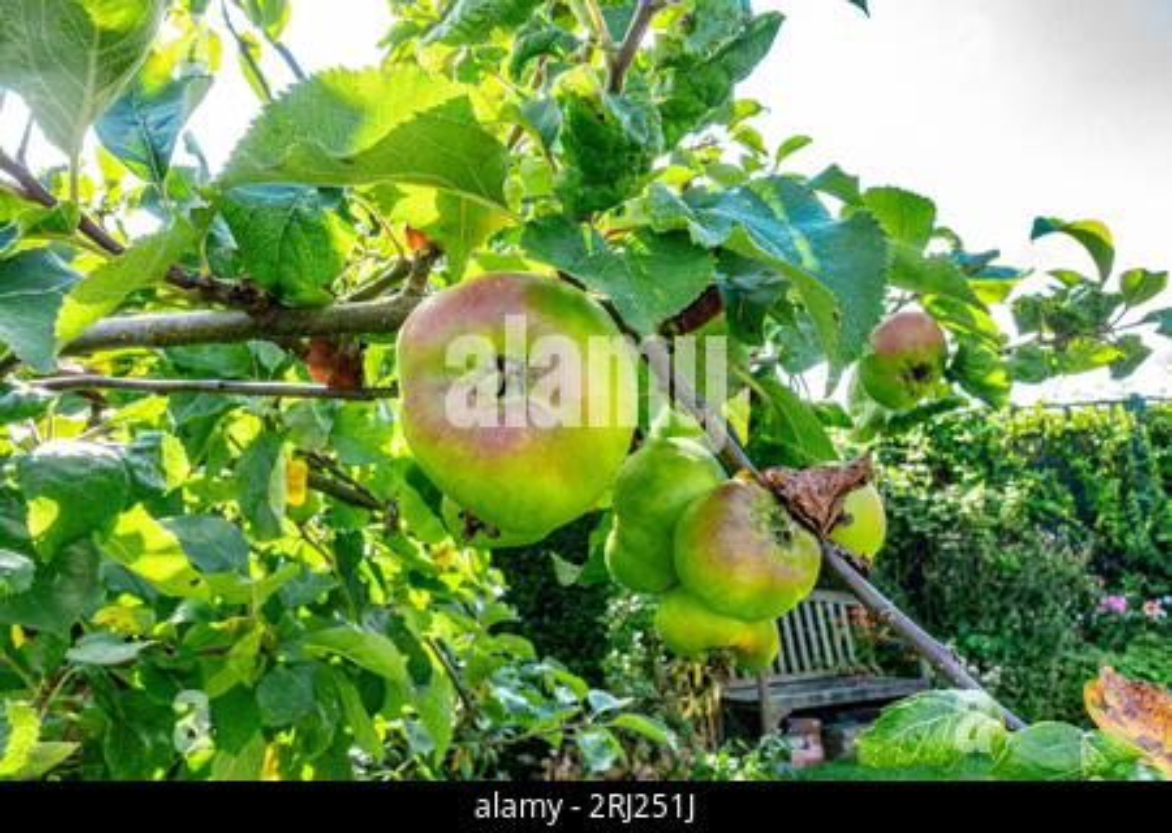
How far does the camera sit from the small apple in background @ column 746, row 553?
619 mm, roughly.

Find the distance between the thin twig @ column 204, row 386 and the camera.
That's 702 mm.

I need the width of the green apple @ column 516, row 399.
Somewhere near 81 mm.

